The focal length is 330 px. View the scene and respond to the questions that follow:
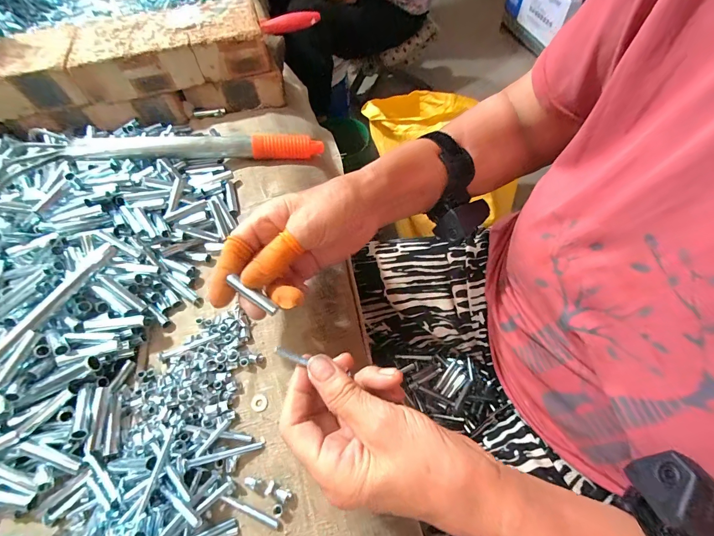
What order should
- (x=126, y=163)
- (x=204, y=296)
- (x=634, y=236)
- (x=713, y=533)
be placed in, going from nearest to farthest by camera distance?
(x=713, y=533) → (x=634, y=236) → (x=204, y=296) → (x=126, y=163)

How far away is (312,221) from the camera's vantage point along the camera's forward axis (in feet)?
0.815

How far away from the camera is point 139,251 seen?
1.046 ft

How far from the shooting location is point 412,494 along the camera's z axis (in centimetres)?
17.4

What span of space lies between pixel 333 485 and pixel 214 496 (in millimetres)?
109

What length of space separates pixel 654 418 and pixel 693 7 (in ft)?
0.824

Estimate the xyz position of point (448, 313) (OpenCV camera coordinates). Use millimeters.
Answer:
(120, 60, 435)

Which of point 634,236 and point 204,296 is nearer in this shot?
point 634,236

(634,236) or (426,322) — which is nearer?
(634,236)

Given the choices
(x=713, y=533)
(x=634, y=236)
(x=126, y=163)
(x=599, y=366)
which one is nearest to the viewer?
(x=713, y=533)

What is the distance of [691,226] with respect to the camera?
0.185m

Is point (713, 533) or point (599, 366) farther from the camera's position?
point (599, 366)

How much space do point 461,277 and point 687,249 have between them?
252 millimetres

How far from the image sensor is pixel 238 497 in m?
0.242

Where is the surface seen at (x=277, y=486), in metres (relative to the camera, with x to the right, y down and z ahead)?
(-0.059, 0.162, 0.245)

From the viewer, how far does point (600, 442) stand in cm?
27.9

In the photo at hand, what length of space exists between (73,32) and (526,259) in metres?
0.636

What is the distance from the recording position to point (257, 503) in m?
0.240

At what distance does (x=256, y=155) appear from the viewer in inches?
15.90

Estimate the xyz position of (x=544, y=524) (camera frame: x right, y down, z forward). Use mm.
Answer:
(95, 130, 166)

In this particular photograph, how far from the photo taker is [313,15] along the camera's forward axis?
645 millimetres

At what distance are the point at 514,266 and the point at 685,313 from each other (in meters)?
0.131

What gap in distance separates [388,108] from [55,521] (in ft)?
2.864
